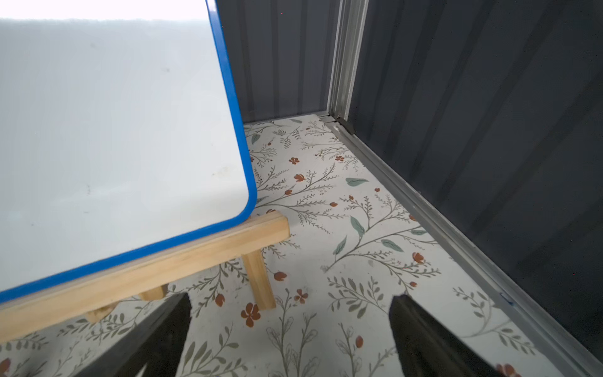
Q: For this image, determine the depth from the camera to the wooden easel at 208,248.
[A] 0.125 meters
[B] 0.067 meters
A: A
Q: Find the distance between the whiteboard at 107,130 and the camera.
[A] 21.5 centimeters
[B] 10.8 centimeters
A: B
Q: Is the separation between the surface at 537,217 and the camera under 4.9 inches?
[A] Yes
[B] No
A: B
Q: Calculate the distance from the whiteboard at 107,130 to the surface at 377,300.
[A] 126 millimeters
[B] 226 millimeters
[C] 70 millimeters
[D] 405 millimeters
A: B
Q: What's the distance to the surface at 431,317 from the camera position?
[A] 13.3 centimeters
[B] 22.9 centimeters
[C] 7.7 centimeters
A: C
